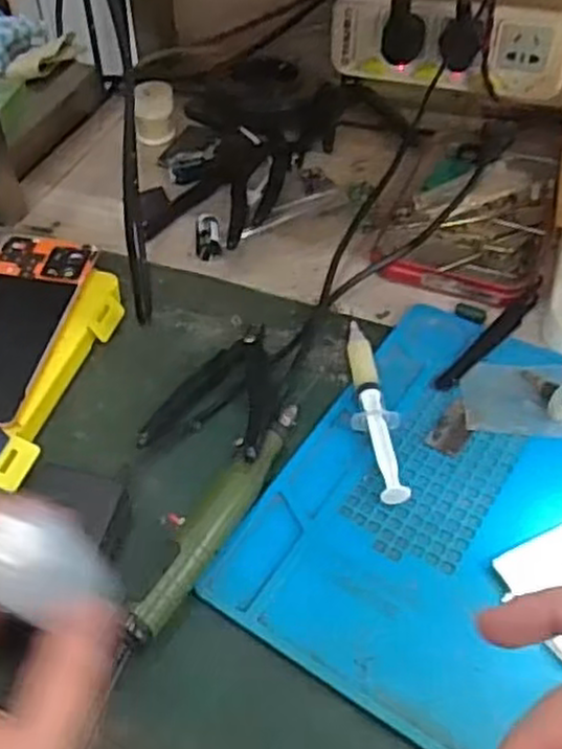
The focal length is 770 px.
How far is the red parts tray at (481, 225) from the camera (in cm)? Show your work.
Edges: (379, 223), (552, 223)
True size ≈ 12.8 cm
Apparent size = 552 − 379 = 173 px
Distance from the camera = focal length × true size / apparent size = 770 × 12.8 / 173 = 57.0 cm
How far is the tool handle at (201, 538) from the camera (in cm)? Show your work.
Edges: (294, 405), (129, 639)
True size ≈ 14.6 cm
Apparent size = √((294 − 129)² + (639 − 405)²) = 286 px
Distance from the camera = focal length × true size / apparent size = 770 × 14.6 / 286 = 39.3 cm
